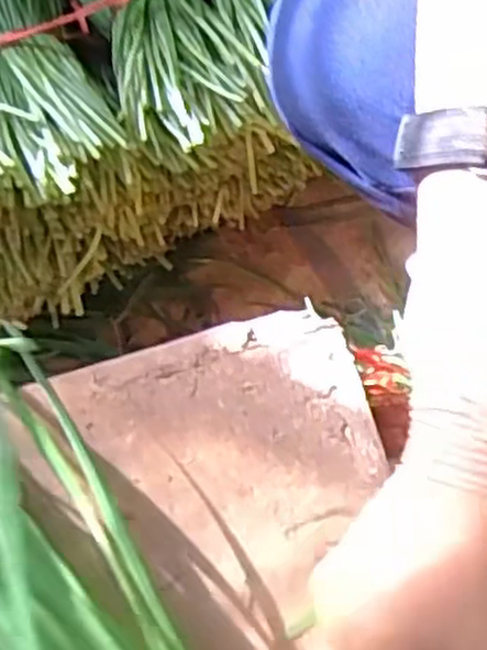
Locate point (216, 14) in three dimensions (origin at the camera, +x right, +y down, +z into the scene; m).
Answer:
(-0.020, -0.250, 0.667)

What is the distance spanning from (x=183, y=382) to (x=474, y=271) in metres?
0.20

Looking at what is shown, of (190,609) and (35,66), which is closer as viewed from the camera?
(190,609)

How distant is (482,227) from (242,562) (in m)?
0.22

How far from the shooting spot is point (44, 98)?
2.061 feet

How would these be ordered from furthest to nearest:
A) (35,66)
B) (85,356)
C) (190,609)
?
(85,356) → (35,66) → (190,609)

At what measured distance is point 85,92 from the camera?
2.087 ft

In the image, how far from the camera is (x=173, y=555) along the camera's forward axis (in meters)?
0.42

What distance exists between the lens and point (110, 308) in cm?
83.0

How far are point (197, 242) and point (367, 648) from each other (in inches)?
24.35

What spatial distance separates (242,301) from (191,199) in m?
0.14

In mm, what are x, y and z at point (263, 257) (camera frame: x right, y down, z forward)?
(22, -68, 834)

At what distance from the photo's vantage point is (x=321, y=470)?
16.75 inches

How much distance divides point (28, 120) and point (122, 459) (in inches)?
11.50

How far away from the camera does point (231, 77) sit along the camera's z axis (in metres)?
0.63

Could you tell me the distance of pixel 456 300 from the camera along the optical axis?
0.29 meters

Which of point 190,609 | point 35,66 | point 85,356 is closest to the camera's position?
point 190,609

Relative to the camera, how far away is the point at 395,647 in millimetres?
259

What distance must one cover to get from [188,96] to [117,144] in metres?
0.07

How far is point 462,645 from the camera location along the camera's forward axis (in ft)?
0.85

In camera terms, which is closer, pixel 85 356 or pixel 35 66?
pixel 35 66

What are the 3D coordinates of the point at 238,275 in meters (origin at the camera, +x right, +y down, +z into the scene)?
(-0.003, -0.050, 0.822)
